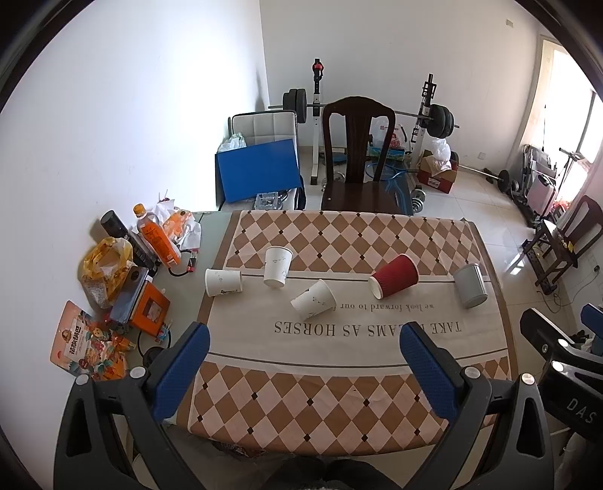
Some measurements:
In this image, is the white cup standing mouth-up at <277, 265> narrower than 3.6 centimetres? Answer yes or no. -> No
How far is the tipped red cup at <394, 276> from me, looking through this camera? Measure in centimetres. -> Approximately 52 centimetres.
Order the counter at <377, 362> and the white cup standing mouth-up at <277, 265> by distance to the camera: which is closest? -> The counter is closest.
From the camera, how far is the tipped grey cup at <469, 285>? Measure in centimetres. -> 50 centimetres from the camera.
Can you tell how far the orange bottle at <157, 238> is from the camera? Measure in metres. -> That's 0.54 metres.
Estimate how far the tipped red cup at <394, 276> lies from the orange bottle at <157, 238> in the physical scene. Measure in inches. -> About 25 inches.
